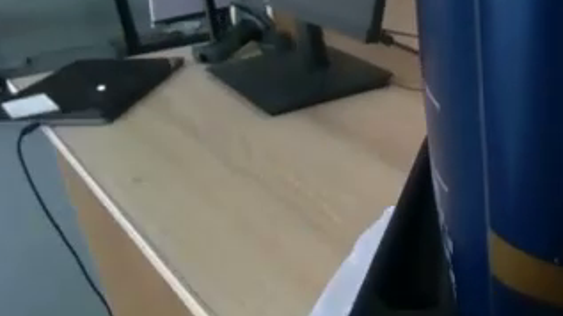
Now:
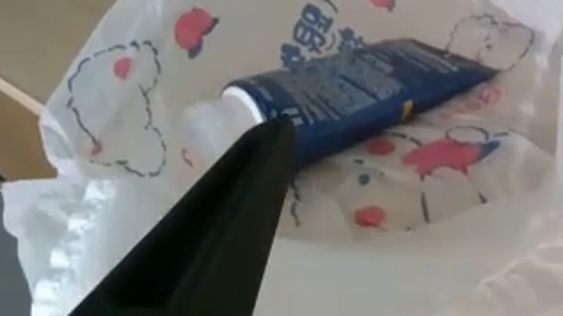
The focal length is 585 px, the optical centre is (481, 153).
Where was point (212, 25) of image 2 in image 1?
hidden
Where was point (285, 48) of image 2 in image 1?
hidden
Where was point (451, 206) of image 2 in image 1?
out of view
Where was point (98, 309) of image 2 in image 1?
on the gripper
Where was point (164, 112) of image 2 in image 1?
out of view
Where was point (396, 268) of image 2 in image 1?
out of view
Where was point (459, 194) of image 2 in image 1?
out of view
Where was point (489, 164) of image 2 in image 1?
out of view
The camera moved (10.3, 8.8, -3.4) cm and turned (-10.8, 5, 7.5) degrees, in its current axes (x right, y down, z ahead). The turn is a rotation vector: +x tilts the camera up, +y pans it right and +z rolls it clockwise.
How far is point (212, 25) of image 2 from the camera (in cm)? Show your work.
Same point in image 1: hidden, so can't triangulate
Depth by eye ≈ 34.2 cm
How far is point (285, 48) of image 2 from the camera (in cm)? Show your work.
Same point in image 1: hidden, so can't triangulate
Depth by eye ≈ 37.8 cm
